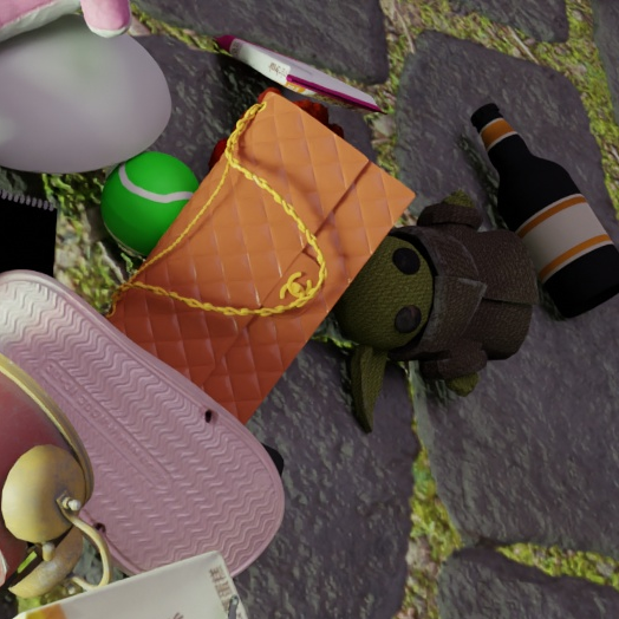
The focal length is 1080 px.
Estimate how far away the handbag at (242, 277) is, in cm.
64.9
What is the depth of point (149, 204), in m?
0.66
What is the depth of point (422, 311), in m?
0.70
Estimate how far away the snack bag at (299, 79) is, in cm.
75.4
